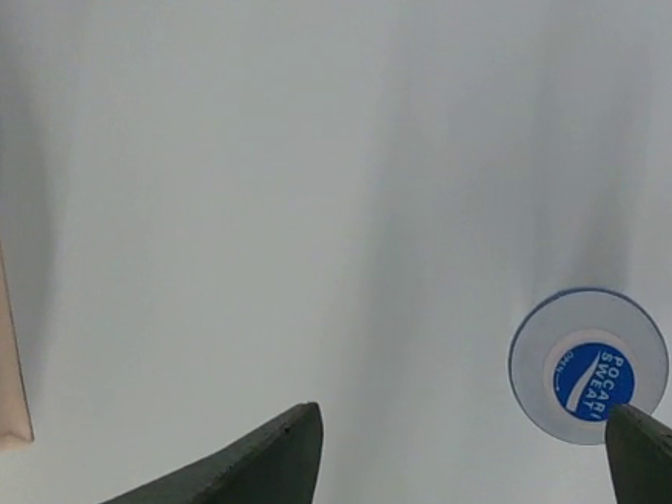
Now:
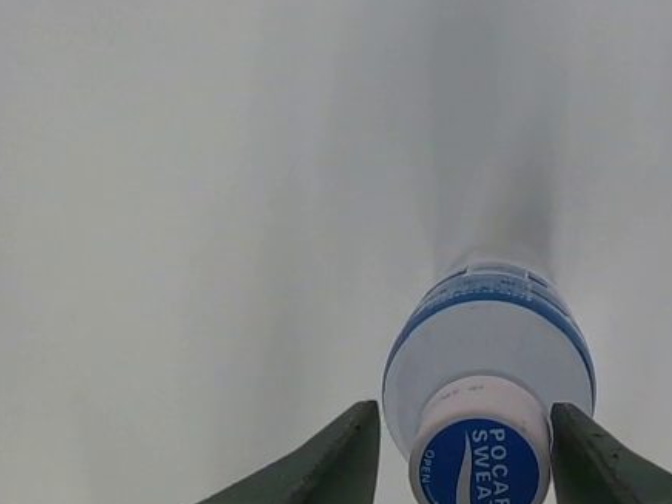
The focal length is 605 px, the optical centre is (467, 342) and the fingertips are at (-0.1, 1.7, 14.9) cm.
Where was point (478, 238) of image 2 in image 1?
[566, 282]
